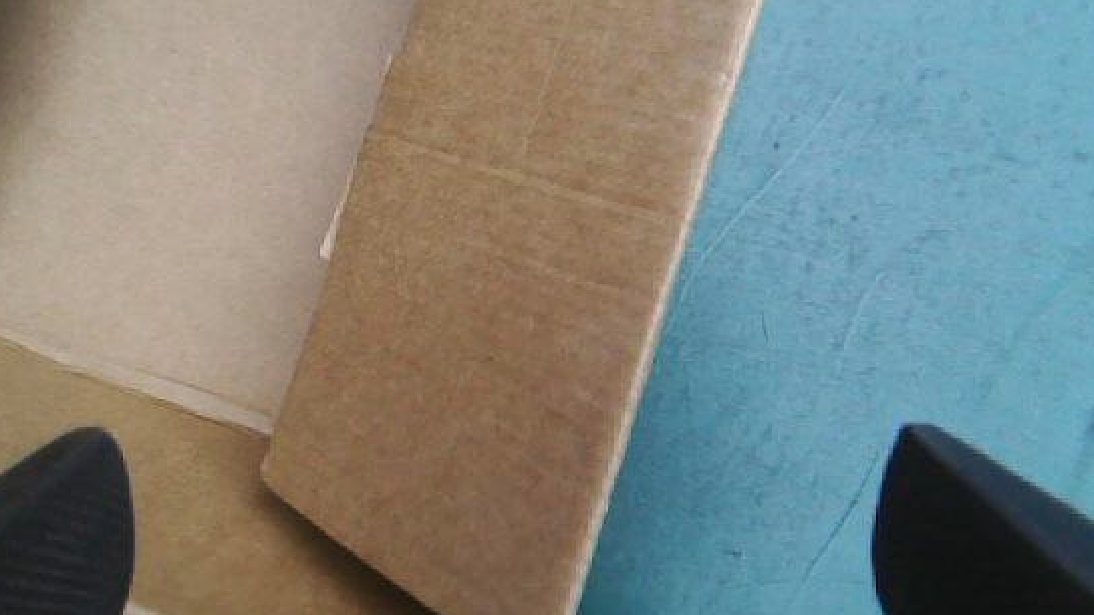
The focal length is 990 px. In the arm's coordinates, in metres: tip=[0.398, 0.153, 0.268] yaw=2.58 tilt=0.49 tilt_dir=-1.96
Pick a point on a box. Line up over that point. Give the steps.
Box: pixel (210, 35)
Where the gripper would land: (544, 414)
Gap right in the picture ~ -0.109 m
Gap up in the picture ~ 0.118 m
Picture right, in the arm's axes = (cos(yaw), sin(yaw)) = (cos(2.58), sin(2.58)) = (-0.846, 0.533)
Picture up, in the arm's axes = (-sin(yaw), cos(yaw)) = (-0.533, -0.846)
Move = gap right * picture right + gap up * picture up = -0.109 * (-0.846, 0.533) + 0.118 * (-0.533, -0.846) = (0.029, -0.158) m
Goal = tip + move = (0.398, 0.153) + (0.029, -0.158) = (0.427, -0.005) m
Length of the move = sqrt(0.029**2 + (-0.158)**2) = 0.161 m
Lined up to begin with (within 0.02 m)? 0.161 >= 0.02, so no
